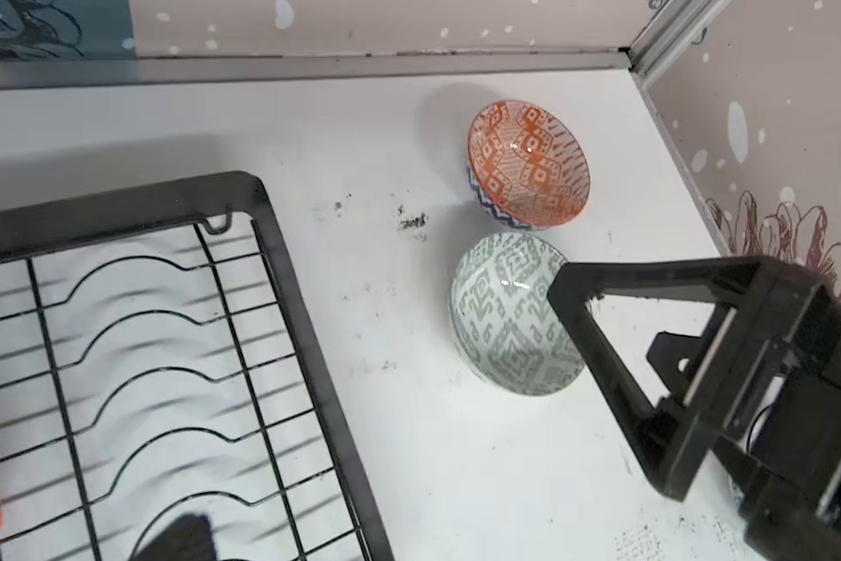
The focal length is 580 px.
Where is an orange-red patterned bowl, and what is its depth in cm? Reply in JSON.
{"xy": [528, 161], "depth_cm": 54.5}
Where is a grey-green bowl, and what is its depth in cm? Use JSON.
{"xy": [509, 312], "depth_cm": 47.5}
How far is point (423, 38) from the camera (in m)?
0.593
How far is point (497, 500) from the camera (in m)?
0.414
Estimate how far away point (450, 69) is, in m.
0.597
